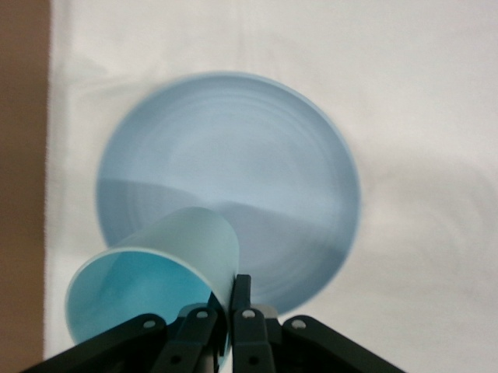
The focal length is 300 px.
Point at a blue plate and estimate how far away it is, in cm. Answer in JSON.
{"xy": [232, 144], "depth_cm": 22.8}
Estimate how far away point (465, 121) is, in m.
0.22
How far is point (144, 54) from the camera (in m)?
0.22
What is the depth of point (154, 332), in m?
0.11
